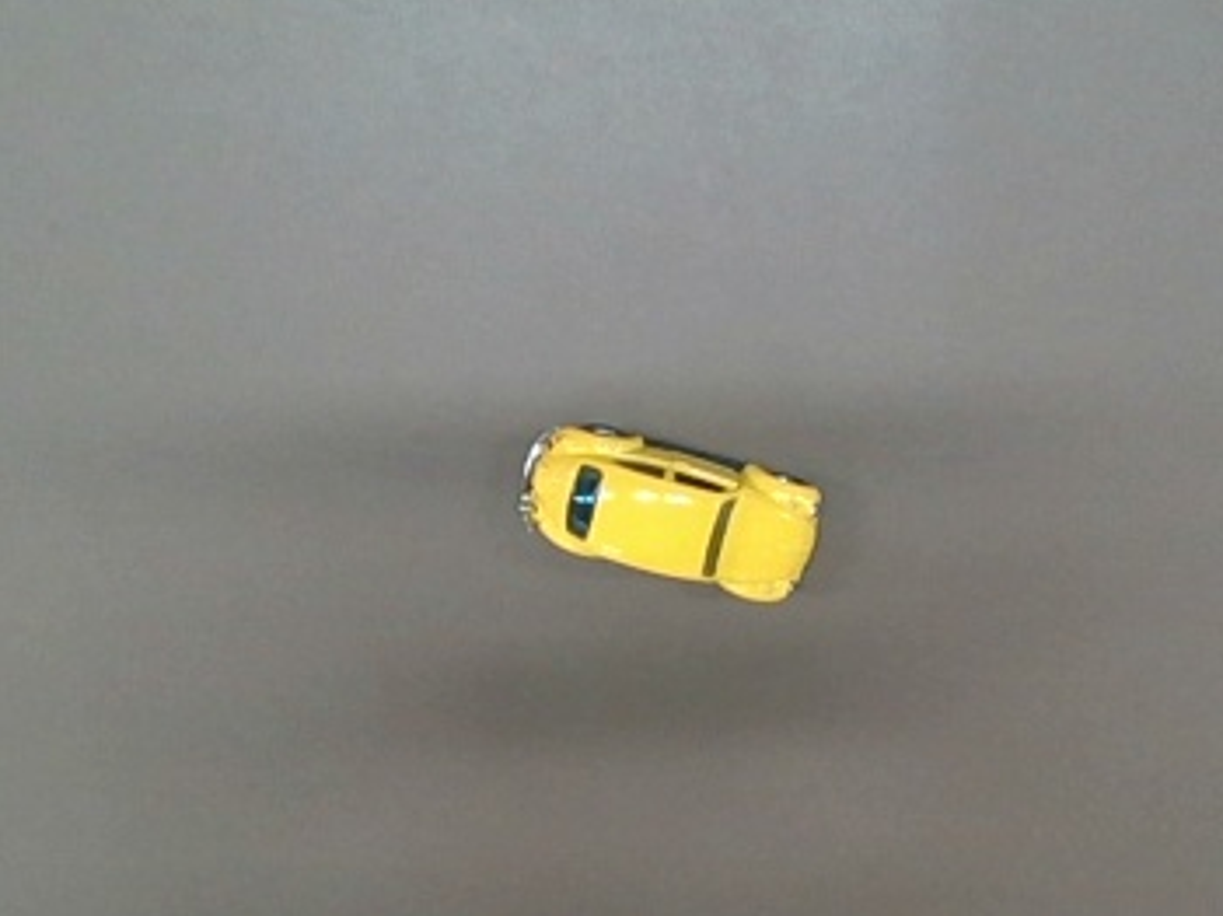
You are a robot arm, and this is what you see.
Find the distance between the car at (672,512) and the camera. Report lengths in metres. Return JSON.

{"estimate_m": 0.478}

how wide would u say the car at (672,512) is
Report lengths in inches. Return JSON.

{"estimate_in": 1.8}

